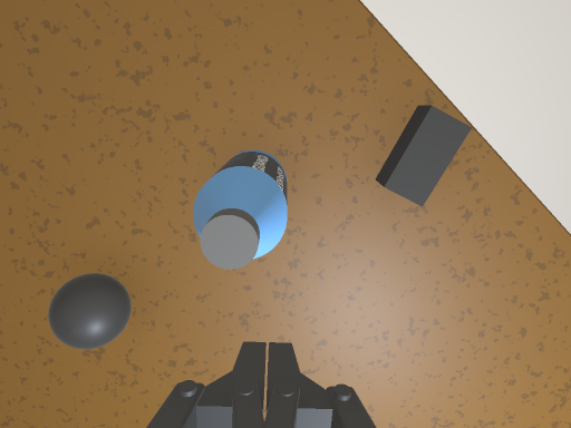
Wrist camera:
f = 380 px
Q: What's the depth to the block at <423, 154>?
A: 30.6 centimeters.
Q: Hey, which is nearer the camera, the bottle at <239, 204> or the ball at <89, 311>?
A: The bottle.
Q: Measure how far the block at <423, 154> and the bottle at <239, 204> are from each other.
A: 17.0 centimeters.
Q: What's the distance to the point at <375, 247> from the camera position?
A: 36.3 centimeters.
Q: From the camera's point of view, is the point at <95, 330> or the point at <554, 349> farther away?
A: The point at <554, 349>.
